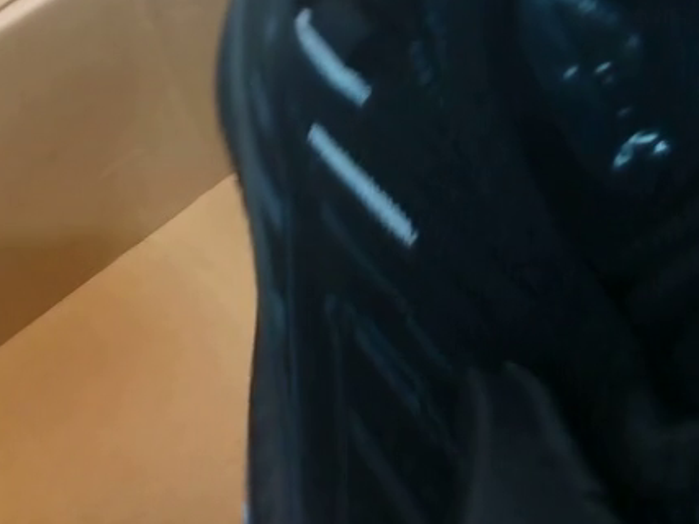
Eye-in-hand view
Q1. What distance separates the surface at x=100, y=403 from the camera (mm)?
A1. 386 mm, roughly.

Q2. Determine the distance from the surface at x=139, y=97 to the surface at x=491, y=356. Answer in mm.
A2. Around 295 mm.

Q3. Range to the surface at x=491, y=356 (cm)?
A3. About 11.3 cm from the camera.

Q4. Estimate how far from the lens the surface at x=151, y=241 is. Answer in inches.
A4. Estimated at 17.0 in.

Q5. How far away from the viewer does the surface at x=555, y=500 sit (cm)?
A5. 8.2 cm or so.

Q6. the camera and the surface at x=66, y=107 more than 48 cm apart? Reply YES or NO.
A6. NO

